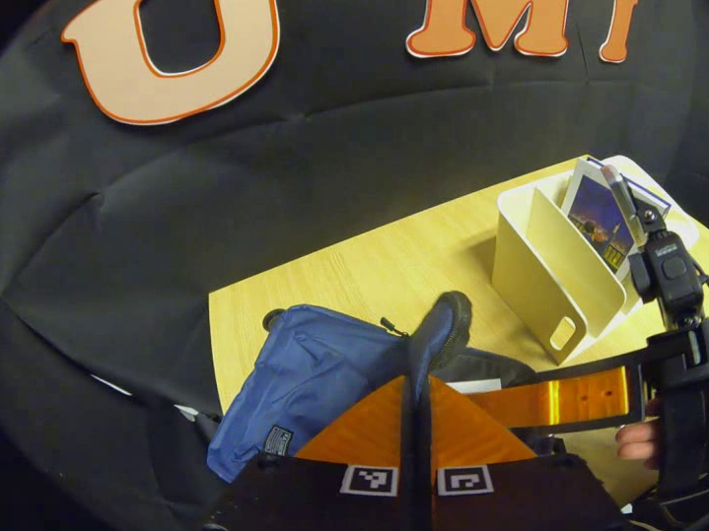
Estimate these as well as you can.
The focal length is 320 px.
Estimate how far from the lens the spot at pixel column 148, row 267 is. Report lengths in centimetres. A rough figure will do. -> 50 centimetres
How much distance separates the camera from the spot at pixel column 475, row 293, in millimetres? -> 508 millimetres
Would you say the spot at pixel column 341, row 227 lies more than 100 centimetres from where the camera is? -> Nope
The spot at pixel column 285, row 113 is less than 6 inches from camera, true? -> Nope
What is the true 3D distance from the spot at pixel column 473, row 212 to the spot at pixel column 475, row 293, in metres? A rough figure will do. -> 0.23 metres
